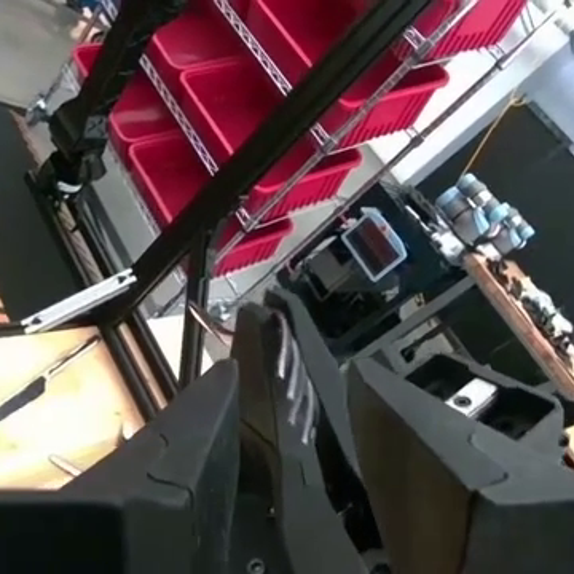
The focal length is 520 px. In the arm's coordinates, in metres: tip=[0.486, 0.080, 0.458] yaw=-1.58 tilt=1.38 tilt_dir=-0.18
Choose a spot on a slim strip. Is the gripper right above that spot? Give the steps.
Slim strip: at (289, 386)
Going straight down, the gripper lands: below the image
Offset right in the image ≈ 0.015 m
Offset up in the image ≈ 0.016 m
Image right, in the arm's axes = (cos(yaw), sin(yaw)) = (cos(-1.58), sin(-1.58)) = (-0.009, -1.000)
Image up, in the arm's axes = (-sin(yaw), cos(yaw)) = (1.000, -0.009)
Move = offset right · image right + offset up · image up = 0.015 · (-0.009, -1.000) + 0.016 · (1.000, -0.009) = (0.016, -0.015) m
Target = tip + move = (0.486, 0.080) + (0.016, -0.015) = (0.502, 0.065) m
Distance to move = √(0.016² + (-0.015)²) = 0.022 m
Lined up (within 0.02 m)? 0.022 ≥ 0.02, so no
